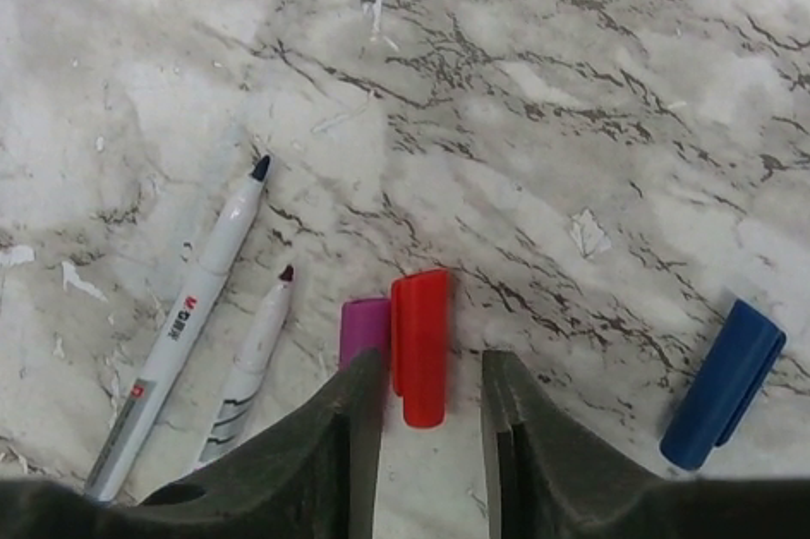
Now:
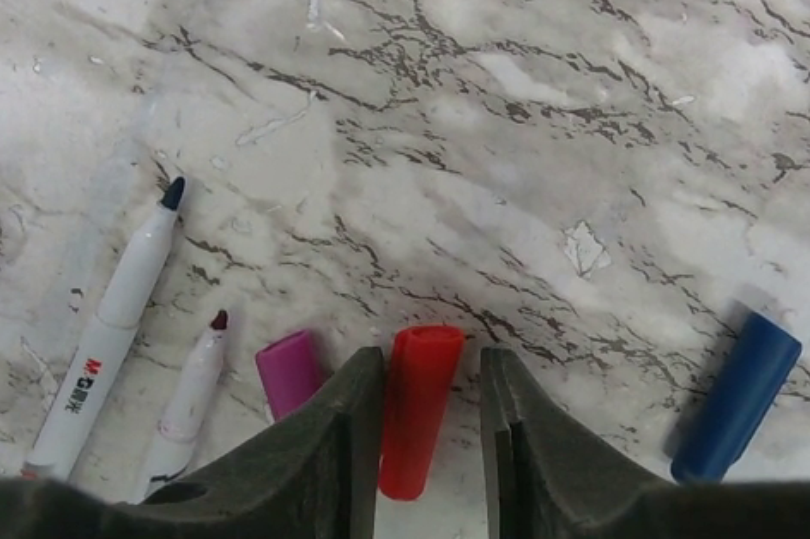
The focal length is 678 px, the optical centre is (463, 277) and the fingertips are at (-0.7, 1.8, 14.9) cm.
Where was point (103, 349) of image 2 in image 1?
[199, 290]
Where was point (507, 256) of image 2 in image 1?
[521, 236]
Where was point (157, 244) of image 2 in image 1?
[245, 208]
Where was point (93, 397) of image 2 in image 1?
[189, 329]
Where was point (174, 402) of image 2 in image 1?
[247, 340]
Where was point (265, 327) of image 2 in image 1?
[323, 284]
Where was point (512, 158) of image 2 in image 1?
[528, 151]
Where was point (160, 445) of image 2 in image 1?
[235, 375]
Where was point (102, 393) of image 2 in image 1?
[196, 328]
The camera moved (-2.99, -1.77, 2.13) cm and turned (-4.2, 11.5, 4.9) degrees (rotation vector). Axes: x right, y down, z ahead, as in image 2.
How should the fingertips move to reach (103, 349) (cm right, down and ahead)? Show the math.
Match in image 1: (199, 290)
Lens distortion: small
With the camera's turn undone = (199, 290) rotated by (4.2, -11.5, -4.9) degrees = (27, 270)
Disparity in y = 270 - 349 = -79 px
Pixels from centre = 270 - 277 = -7 px
Depth = (focal length × move down - pixels from centre × move ahead) / disparity = (678 × (-1.77) - (-7) × 2.13) / (-79) = (-1200.06 - (-14.91)) / (-79) = -1185.15 / (-79) = 15.0 cm
Right of the camera = (x - centre x) × depth / focal length = (103 - 463) × 15.0 / 678 = -8.0 cm
Down from the camera = (y - centre y) × depth / focal length = (349 - 277) × 15.0 / 678 = 1.6 cm
Offset = (right, down, depth) - fingertips = (-8.0, 1.6, 15.0) - (-0.7, 1.8, 14.9) = (-7.3, -0.2, 0.1) cm
Between the fingers? no
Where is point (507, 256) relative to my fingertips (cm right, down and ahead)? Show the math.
Match in image 1: (521, 236)
Lens distortion: small
With the camera's turn undone = (521, 236) rotated by (4.2, -11.5, -4.9) degrees = (379, 186)
Disparity in x = 379 - 507 = -128 px
Pixels from centre = 379 - 463 = -84 px
Depth = (focal length × move right - pixels from centre × move ahead) / disparity = (678 × (-2.99) - (-84) × 2.13) / (-128) = (-2027.22 - (-178.92)) / (-128) = -1848.3 / (-128) = 14.4 cm
Right of the camera = (x - centre x) × depth / focal length = (507 - 463) × 14.4 / 678 = 0.9 cm
Down from the camera = (y - centre y) × depth / focal length = (256 - 277) × 14.4 / 678 = -0.4 cm
Offset = (right, down, depth) - fingertips = (0.9, -0.4, 14.4) - (-0.7, 1.8, 14.9) = (1.6, -2.2, -0.5) cm
Between the fingers? maybe
